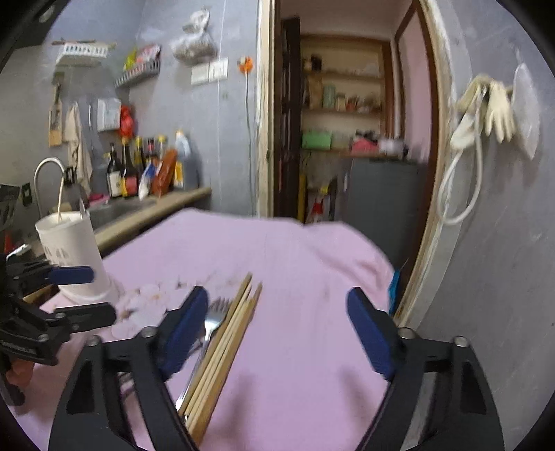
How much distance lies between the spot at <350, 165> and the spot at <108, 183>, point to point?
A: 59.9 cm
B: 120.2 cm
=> B
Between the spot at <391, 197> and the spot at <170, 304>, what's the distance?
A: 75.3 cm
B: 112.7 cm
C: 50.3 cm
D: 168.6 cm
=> B
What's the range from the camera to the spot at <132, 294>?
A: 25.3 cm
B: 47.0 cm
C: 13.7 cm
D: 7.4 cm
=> A
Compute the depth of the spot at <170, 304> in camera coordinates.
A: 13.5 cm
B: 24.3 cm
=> B
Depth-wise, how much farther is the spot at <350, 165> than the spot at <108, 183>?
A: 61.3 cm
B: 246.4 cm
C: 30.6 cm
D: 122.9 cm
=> C
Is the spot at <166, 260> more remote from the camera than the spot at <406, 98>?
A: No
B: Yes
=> A
